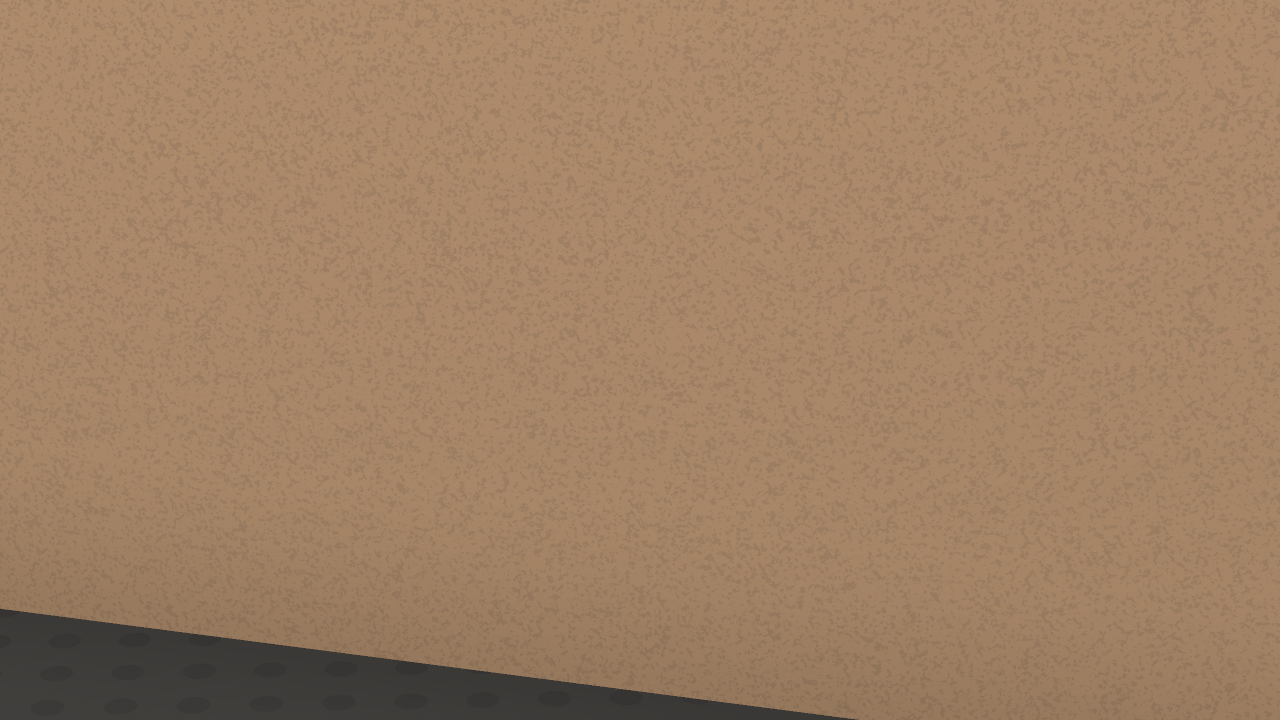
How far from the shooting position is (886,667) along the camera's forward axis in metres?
0.57

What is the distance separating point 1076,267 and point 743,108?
0.07m

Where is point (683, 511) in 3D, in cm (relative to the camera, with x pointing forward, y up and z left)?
(57.2, -3.1, -0.9)

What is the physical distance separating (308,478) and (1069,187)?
172 millimetres

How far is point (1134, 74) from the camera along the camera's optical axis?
518 millimetres

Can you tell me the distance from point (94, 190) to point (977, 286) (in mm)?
182

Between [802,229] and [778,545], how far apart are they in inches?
2.67

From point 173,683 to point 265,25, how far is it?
140 mm

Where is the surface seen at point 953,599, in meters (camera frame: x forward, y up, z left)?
(0.565, -0.048, -0.063)

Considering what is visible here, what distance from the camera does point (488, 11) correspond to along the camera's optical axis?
544 millimetres

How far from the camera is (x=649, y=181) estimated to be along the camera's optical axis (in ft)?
1.80

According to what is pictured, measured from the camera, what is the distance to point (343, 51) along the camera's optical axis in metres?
0.55

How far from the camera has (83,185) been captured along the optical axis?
578 millimetres

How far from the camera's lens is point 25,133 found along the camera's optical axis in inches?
22.69

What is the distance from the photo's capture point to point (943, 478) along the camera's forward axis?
55.6cm

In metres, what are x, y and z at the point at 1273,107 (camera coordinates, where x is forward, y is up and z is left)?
(0.515, 0.046, -0.116)

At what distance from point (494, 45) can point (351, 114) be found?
0.111 feet

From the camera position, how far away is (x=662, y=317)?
558mm
